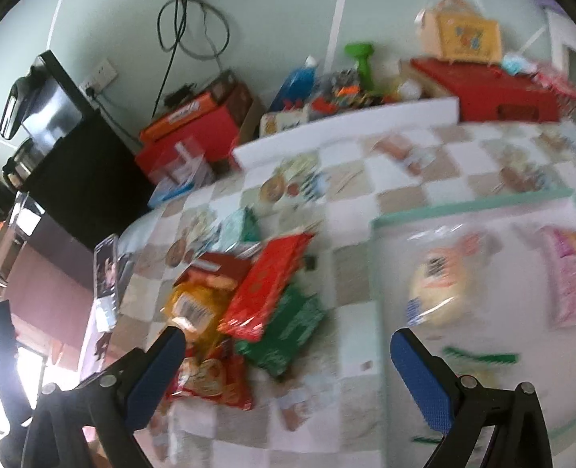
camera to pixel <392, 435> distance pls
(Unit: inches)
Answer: 5.0 in
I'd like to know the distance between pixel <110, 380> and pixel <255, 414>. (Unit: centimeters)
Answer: 16.7 cm
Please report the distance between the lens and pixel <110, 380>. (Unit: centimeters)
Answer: 5.6 cm
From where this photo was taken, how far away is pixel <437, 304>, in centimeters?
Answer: 14.4 cm
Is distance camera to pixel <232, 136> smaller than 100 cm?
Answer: yes
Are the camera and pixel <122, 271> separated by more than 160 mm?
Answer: yes
